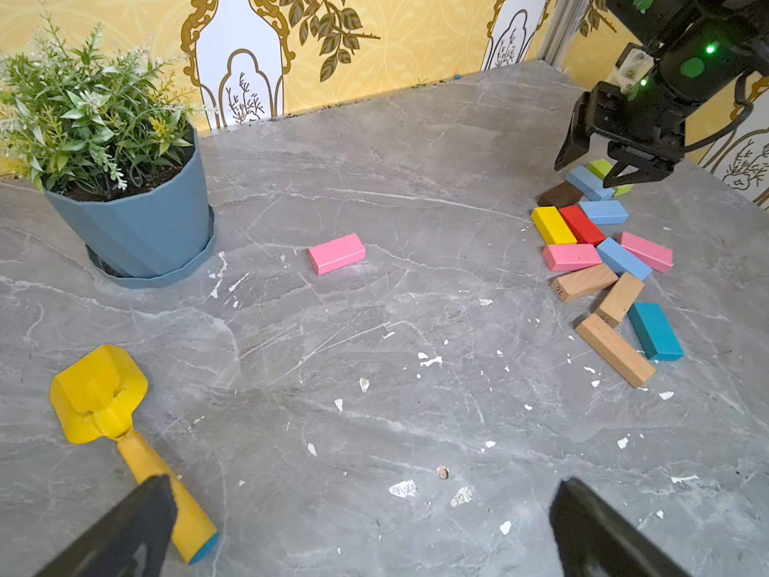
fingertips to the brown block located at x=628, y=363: 396 millimetres
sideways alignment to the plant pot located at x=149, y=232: 182 millimetres left
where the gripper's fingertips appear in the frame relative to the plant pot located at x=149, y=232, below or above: Below
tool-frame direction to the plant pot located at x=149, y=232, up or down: Down
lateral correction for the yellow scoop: Left
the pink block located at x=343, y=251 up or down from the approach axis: Down
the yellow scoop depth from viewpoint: 322 millimetres
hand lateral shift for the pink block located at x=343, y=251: 14 millimetres left
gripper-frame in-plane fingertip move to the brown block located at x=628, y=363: 270 millimetres right, 157 millimetres down
